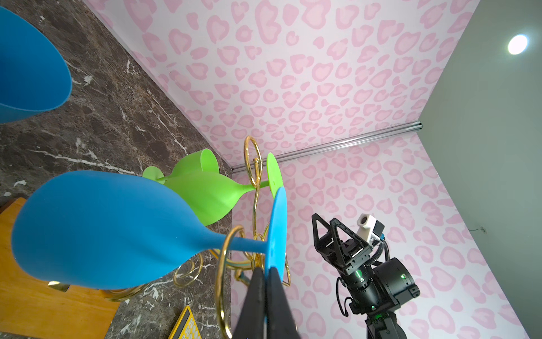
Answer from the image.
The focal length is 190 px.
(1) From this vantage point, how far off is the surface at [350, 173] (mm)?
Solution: In camera coordinates, the surface at [350, 173] has a depth of 913 millimeters.
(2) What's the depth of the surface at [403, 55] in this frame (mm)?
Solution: Along the camera's viewing axis, the surface at [403, 55] is 628 millimeters out.
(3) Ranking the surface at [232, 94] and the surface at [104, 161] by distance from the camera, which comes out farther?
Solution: Of the surface at [232, 94] and the surface at [104, 161], the more remote from the camera is the surface at [232, 94].
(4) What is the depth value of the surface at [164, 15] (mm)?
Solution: The distance from the camera to the surface at [164, 15] is 470 millimeters.
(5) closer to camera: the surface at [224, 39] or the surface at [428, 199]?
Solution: Of the surface at [224, 39] and the surface at [428, 199], the lower depth value goes to the surface at [224, 39].
